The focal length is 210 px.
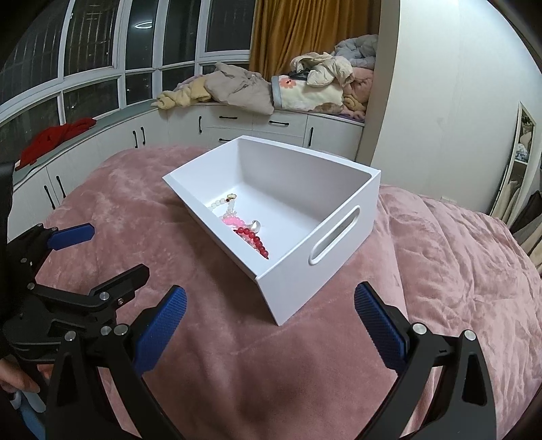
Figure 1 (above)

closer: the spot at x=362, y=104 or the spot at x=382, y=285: the spot at x=382, y=285
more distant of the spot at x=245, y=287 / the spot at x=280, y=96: the spot at x=280, y=96
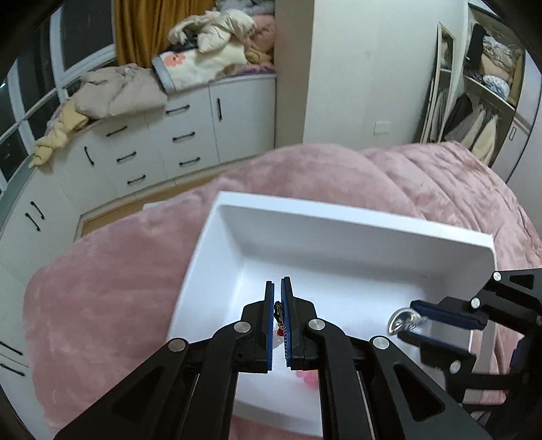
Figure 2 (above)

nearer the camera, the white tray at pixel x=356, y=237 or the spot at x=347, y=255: the white tray at pixel x=356, y=237
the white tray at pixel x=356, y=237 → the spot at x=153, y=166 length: 1.223 meters
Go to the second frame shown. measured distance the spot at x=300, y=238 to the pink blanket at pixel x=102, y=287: 0.272 meters
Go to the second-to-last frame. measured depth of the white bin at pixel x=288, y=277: 0.167 meters
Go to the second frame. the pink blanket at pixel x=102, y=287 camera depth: 0.207 meters
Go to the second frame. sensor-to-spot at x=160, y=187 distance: 1.164 meters
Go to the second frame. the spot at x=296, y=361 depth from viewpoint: 0.067 meters
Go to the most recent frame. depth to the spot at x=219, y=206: 0.188 meters
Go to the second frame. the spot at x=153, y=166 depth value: 1.037 meters
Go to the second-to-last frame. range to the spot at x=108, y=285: 0.099 meters
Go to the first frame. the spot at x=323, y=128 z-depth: 1.205 meters
